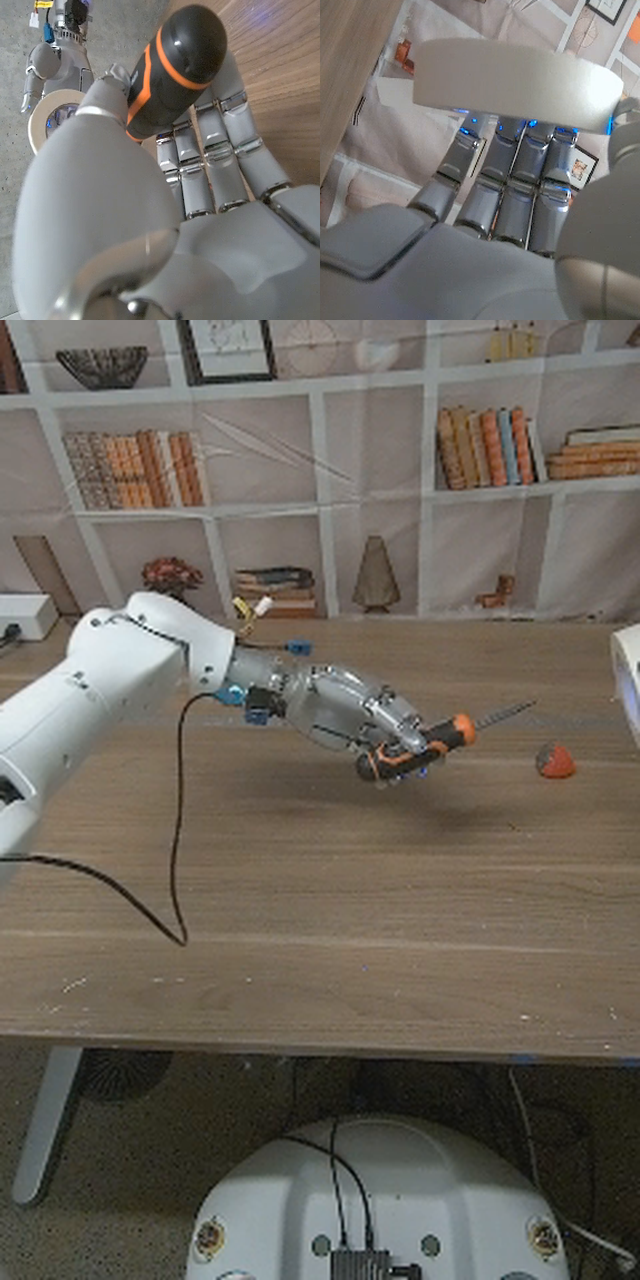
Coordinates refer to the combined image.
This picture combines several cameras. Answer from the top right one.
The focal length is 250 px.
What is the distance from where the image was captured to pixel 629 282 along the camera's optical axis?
40mm

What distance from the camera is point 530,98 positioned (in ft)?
0.31

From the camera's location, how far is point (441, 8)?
61.2cm

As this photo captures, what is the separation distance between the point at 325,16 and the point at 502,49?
0.35 m

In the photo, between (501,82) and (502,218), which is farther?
(502,218)

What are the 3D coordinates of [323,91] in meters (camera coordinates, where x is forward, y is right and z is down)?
(0.437, -0.234, -0.093)

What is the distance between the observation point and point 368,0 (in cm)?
43.0

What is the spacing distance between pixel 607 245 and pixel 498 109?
64mm

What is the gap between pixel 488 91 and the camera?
9.8cm

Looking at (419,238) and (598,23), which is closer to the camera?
(419,238)

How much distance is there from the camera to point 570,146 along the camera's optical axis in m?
0.13

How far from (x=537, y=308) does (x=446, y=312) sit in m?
0.02

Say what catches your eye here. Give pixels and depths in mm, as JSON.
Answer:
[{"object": "roll", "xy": [515, 80], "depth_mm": 94}]

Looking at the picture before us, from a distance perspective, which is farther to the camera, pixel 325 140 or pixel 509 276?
pixel 325 140

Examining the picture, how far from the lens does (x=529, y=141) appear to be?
136 millimetres

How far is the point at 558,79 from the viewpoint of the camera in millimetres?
92

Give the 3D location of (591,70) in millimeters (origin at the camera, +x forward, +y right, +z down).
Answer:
(93, 43, -32)

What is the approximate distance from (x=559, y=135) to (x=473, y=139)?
0.05 metres
